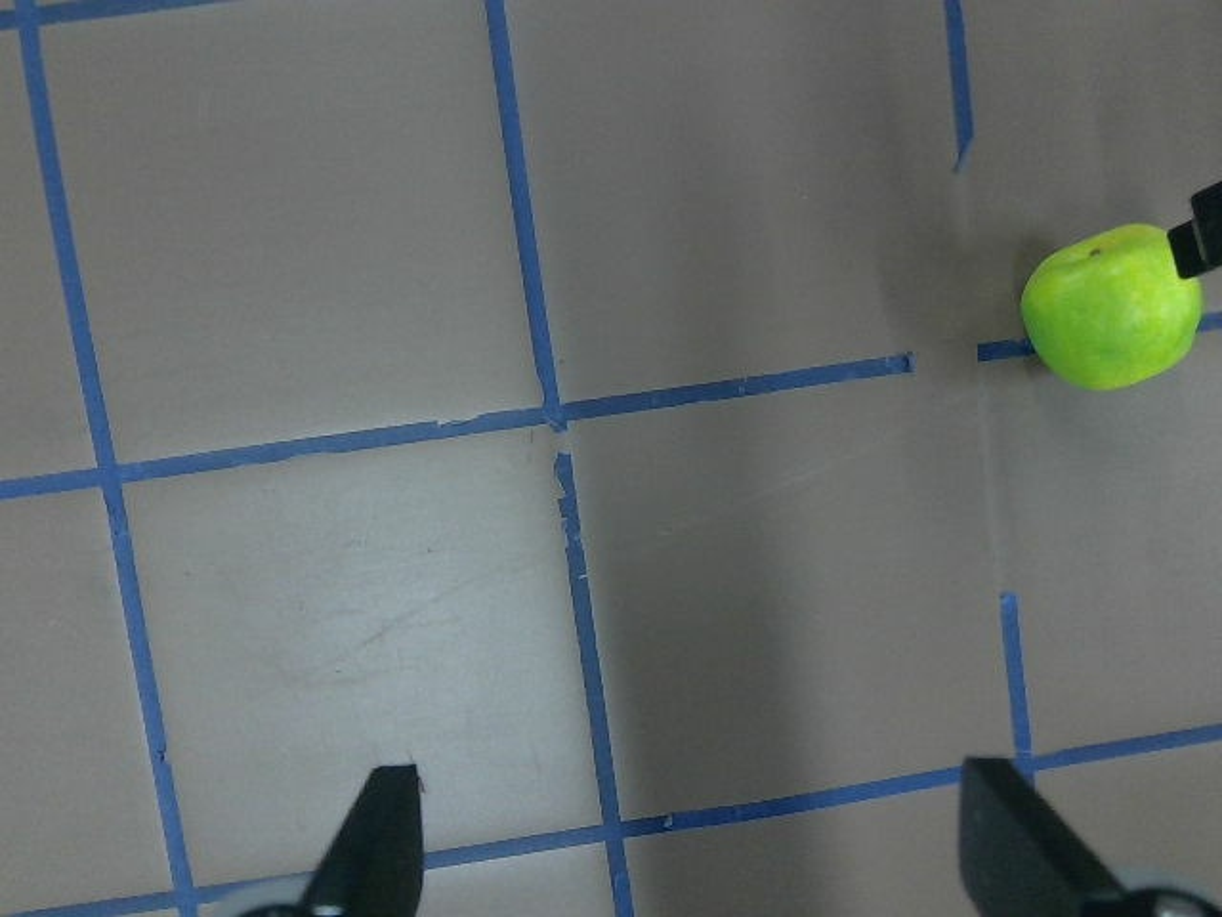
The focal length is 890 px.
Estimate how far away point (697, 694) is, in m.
0.50
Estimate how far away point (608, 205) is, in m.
0.47
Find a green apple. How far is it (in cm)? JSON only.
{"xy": [1110, 310], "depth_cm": 42.4}
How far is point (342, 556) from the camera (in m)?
0.48
